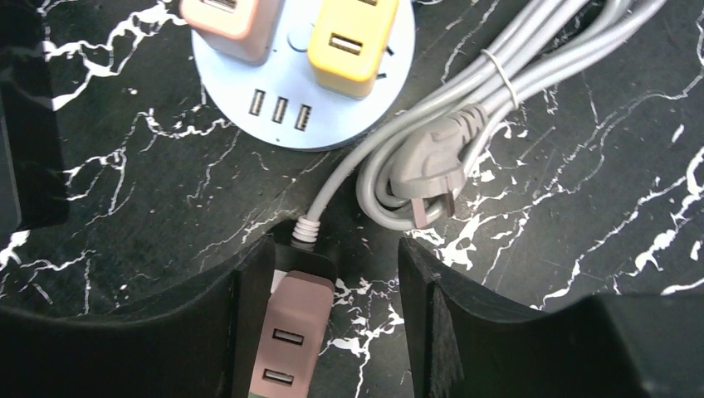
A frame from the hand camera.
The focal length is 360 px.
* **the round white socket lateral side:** left
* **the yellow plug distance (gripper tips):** 3.4 inches
